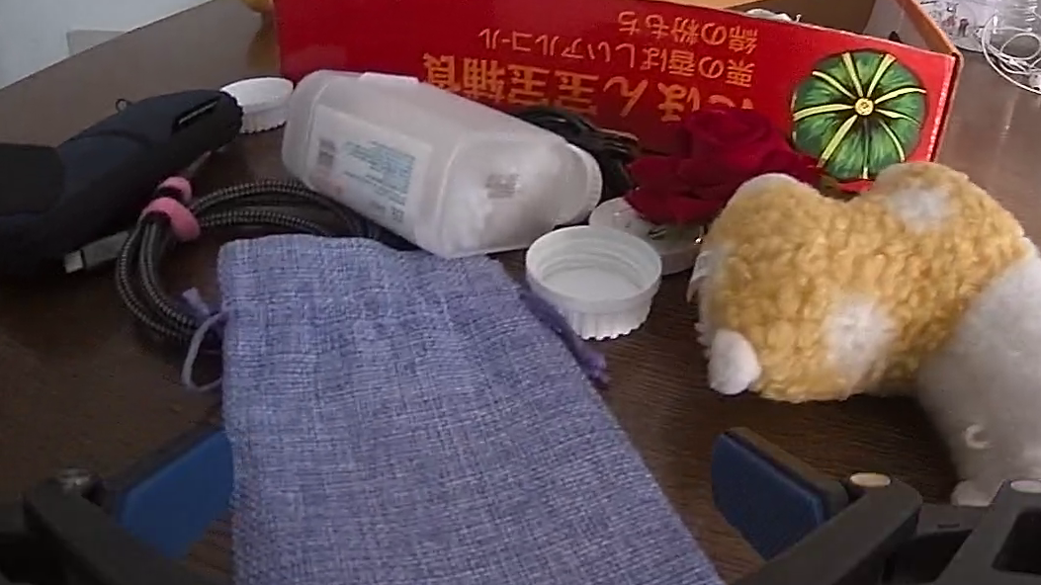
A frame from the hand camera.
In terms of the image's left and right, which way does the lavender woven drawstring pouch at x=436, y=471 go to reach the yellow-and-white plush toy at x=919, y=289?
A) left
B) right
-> B
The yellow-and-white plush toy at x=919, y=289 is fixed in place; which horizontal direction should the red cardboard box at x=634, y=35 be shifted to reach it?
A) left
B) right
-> B
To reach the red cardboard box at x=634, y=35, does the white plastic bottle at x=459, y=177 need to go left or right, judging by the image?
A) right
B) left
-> A
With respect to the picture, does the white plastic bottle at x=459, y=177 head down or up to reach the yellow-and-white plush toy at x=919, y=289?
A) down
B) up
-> A
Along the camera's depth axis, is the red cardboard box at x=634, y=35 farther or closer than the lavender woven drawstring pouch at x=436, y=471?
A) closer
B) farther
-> B
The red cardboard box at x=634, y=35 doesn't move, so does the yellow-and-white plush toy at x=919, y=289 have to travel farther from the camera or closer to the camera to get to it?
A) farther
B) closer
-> A
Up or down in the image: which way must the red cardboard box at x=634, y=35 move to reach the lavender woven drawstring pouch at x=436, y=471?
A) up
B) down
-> B
